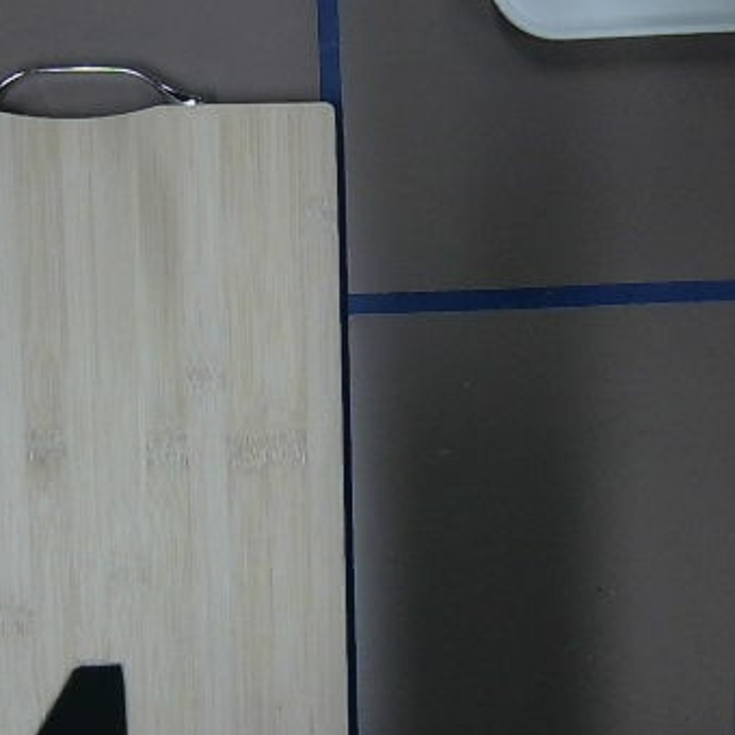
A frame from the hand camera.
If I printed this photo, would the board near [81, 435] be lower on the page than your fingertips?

no

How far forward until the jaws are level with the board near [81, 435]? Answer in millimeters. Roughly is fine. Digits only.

309

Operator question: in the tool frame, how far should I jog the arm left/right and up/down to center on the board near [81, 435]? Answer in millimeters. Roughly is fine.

left by 139 / down by 27

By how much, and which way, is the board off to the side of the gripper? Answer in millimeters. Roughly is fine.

left by 139

